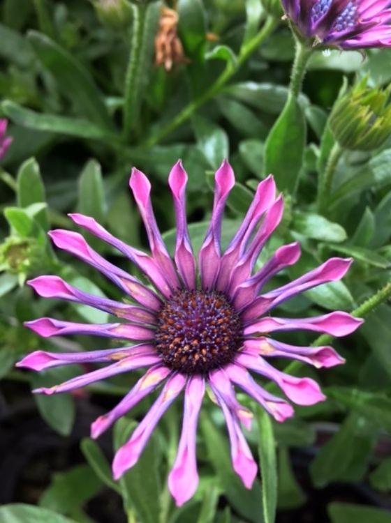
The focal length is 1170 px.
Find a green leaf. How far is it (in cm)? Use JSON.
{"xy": [286, 146], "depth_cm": 23.8}
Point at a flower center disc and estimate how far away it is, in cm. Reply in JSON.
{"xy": [197, 331], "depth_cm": 22.2}
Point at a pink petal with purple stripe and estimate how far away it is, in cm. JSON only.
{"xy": [80, 356], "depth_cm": 19.7}
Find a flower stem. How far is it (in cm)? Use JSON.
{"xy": [217, 84], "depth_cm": 27.7}
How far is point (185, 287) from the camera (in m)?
0.22
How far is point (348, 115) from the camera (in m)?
0.22
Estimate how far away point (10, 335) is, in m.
0.27
